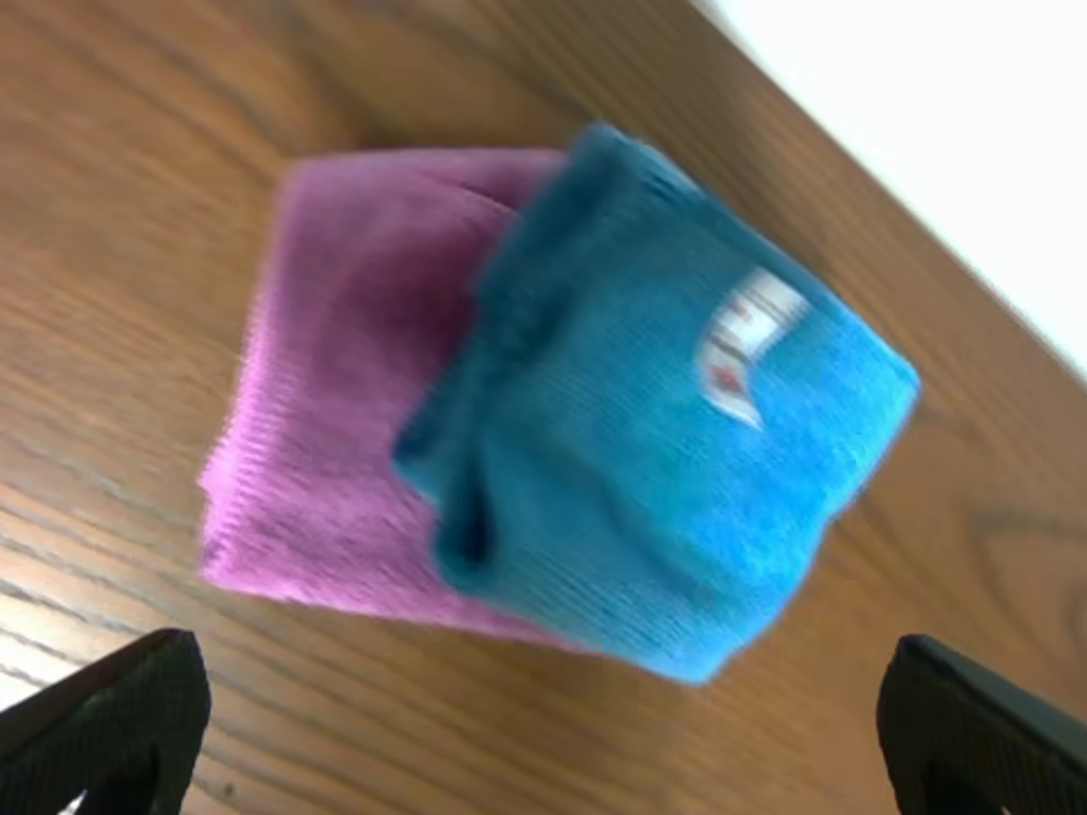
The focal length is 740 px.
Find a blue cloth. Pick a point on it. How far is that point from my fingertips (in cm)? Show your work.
Where the fingertips would meet: at (528, 669), depth ≈ 9.5 cm
Blue cloth: at (637, 508), depth ≈ 18.2 cm
Ahead = object depth − fingertip depth = 18.2 − 9.5 = 8.7 cm
Right of the fingertips ≈ 2.6 cm
Down from the fingertips ≈ -0.9 cm
Total distance = √(ahead² + right² + down²) = √(8.7² + 2.6² + (-0.9)²) = 9.1 cm
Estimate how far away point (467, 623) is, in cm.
21.9
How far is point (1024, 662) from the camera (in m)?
0.381
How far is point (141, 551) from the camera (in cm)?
22.3
